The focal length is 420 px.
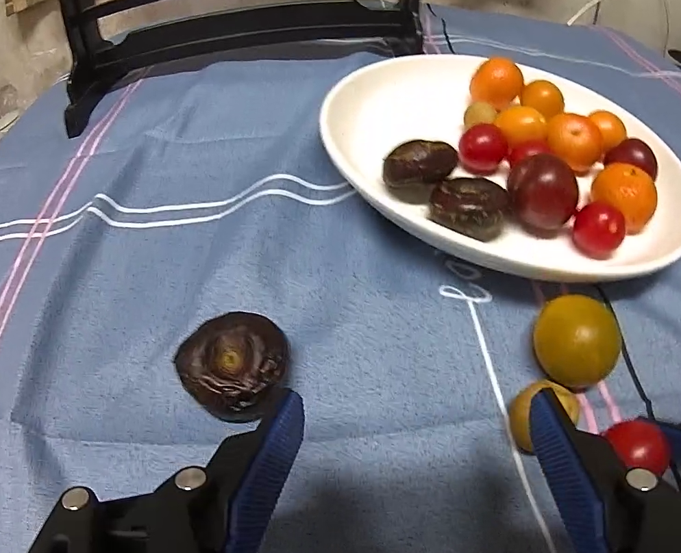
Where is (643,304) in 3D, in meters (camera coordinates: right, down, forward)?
(0.160, 0.014, 0.181)

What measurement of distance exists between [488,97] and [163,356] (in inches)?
11.10

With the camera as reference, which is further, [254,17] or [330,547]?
[254,17]

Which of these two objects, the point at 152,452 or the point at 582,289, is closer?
the point at 152,452

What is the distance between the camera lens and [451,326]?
0.596 ft

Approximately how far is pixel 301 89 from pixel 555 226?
251 millimetres

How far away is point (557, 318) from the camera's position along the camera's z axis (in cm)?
15.1

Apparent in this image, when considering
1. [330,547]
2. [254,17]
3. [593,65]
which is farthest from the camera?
[593,65]

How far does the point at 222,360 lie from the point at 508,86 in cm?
27.6

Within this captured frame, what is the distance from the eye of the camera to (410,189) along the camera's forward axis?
227 mm

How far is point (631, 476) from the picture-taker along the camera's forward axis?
0.063 meters

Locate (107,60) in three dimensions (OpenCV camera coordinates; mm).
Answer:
(-258, -225, 355)

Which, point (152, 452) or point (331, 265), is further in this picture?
point (331, 265)

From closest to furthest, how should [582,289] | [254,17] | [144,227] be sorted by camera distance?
[582,289]
[144,227]
[254,17]

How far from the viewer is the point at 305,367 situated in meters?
0.173

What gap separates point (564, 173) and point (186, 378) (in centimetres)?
19.9

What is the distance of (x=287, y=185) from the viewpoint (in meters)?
0.241

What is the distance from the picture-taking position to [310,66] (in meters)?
0.384

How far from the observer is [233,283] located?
0.200 meters

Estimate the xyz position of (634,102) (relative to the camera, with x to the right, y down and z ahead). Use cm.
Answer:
(31.9, -20.4, 35.9)

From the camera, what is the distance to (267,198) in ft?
0.769

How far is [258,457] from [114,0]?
0.444m

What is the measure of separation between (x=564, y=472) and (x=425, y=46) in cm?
46.7
